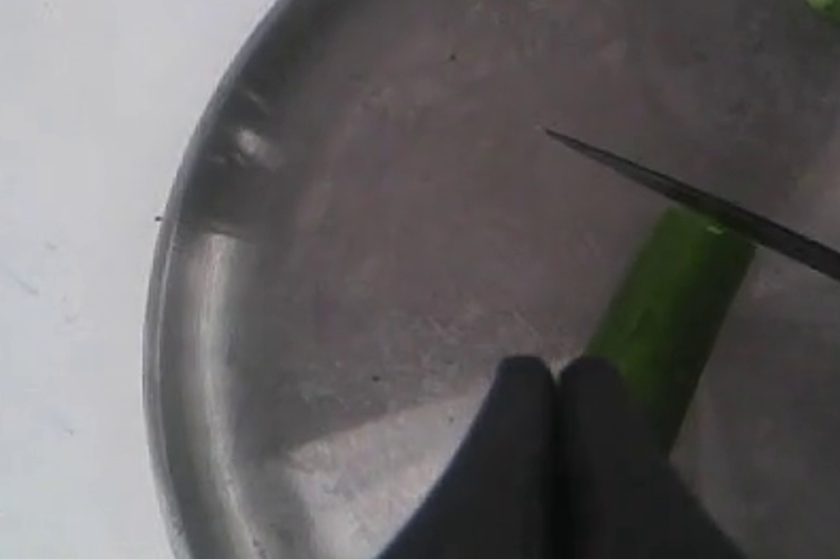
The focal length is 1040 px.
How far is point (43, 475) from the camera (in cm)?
25.1
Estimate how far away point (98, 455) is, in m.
0.252
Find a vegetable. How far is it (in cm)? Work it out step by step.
Position in the image: (658, 330)
Opposite edges: (611, 301), (713, 344)
Size in the image = √((713 − 611)² + (344 − 301)²) = 111 px
Physical size ≈ 2.6 cm
Depth = focal length × physical size / size in the image = 1040 × 2.6 / 111 = 24.4 cm
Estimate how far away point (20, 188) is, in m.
0.272
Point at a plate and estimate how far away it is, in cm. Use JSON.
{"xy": [379, 226], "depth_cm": 26.6}
